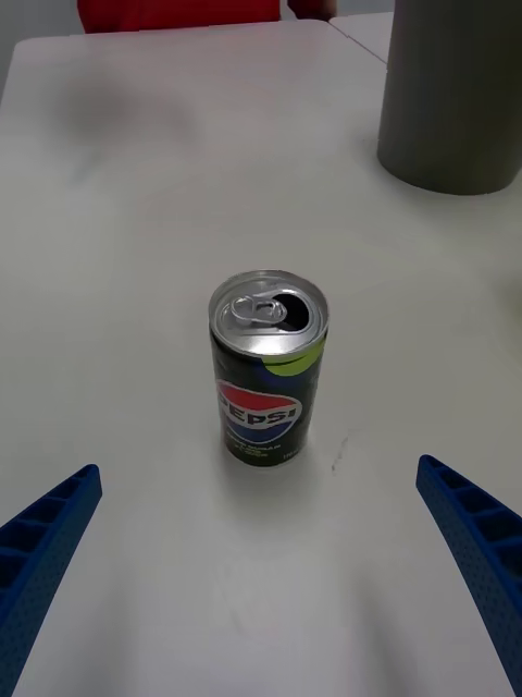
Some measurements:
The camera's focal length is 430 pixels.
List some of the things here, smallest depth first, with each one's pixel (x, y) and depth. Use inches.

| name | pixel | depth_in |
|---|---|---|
| black pepsi can | [269, 329] | 7.0 |
| dark gray cylindrical container | [451, 115] | 15.2 |

